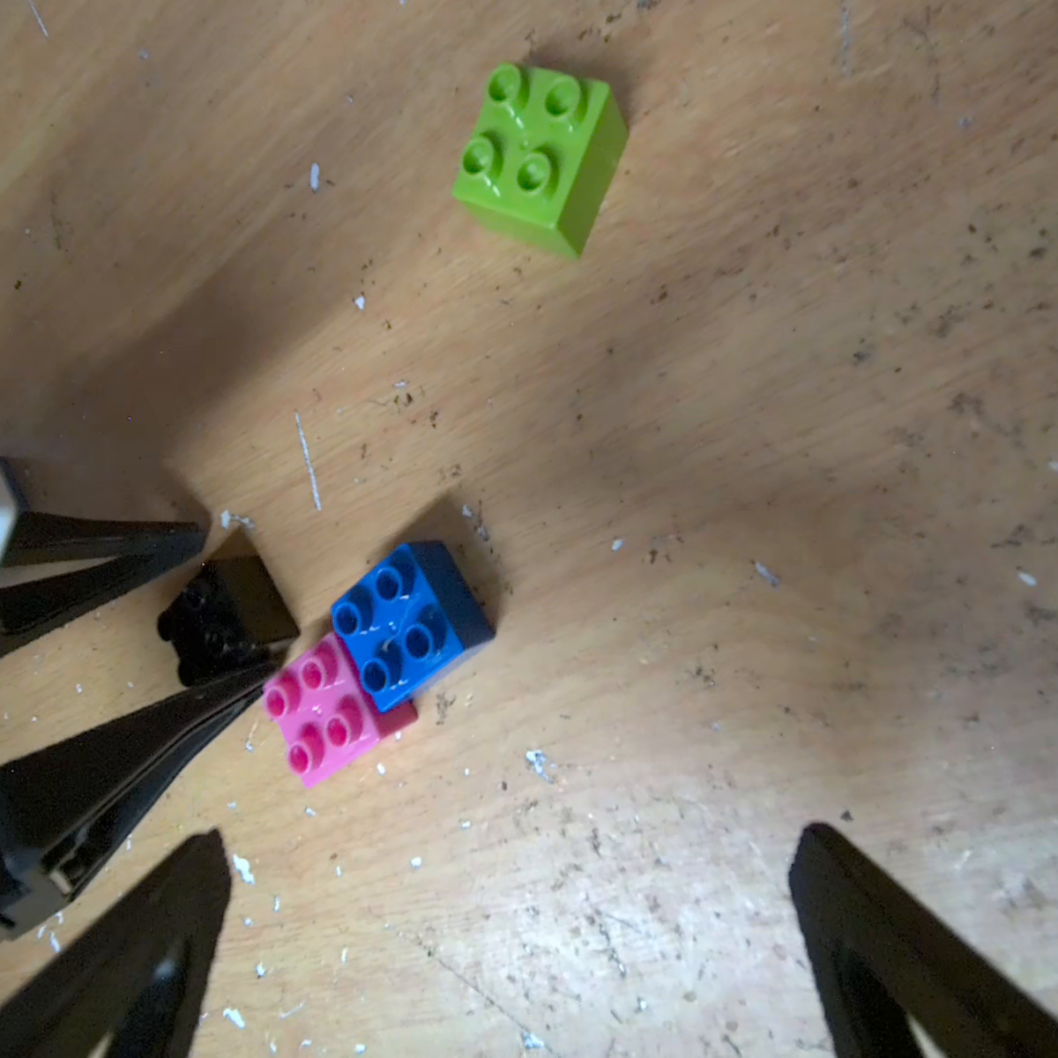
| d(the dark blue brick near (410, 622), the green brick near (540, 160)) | 11cm. |
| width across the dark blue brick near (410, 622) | 4cm. |
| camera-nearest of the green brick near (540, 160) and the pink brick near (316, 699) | The green brick. |
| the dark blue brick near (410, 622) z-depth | 15cm. |
